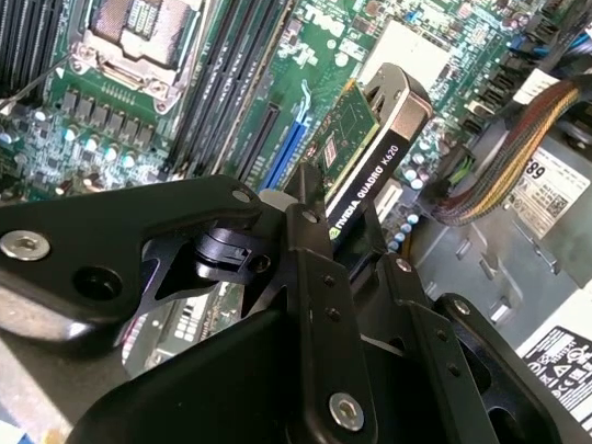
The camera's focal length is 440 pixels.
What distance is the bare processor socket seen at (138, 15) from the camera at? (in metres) about 0.26 m
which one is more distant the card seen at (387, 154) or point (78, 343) the card seen at (387, 154)
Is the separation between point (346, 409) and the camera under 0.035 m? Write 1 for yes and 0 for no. 0
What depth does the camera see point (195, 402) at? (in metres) about 0.06 m
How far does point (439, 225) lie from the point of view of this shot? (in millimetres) about 312 mm
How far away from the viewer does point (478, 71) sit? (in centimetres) about 28 cm
